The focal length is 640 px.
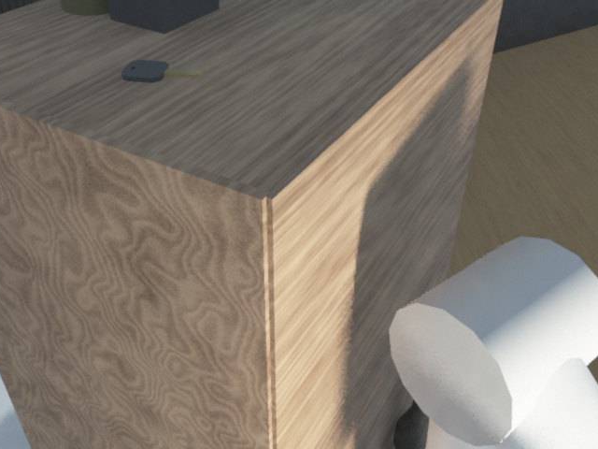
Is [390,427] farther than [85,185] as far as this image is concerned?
Yes

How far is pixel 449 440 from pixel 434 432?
0.02 meters

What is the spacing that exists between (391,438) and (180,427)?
1.378 feet

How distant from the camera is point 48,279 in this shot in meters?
0.46

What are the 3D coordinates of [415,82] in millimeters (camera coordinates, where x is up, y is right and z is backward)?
(98, 81, -440)

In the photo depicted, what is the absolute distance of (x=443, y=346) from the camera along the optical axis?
0.40m

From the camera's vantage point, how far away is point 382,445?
2.572ft

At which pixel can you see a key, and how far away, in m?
[153, 71], 0.411 m

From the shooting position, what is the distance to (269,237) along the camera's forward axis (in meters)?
0.32

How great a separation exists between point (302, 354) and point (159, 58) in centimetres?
22.1

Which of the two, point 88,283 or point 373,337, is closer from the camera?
point 88,283

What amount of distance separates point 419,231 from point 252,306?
280 mm

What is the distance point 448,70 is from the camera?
50.6cm

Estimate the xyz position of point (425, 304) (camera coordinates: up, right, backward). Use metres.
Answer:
(-0.050, 0.079, -0.398)

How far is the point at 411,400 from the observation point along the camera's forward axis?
87.2 centimetres

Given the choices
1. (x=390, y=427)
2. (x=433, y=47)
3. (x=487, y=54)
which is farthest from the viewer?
(x=390, y=427)

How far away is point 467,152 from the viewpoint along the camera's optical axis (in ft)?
2.21

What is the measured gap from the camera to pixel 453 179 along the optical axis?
2.143ft
